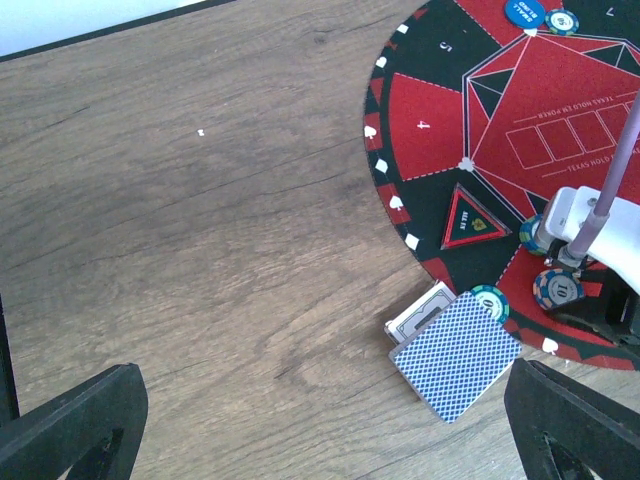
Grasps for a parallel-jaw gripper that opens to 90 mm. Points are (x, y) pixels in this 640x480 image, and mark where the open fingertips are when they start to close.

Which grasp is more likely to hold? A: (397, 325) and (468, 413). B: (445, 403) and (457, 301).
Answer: A

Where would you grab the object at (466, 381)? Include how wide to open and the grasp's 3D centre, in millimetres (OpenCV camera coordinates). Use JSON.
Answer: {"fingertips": [[410, 316], [483, 397]], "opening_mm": 88, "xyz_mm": [103, 95, 332]}

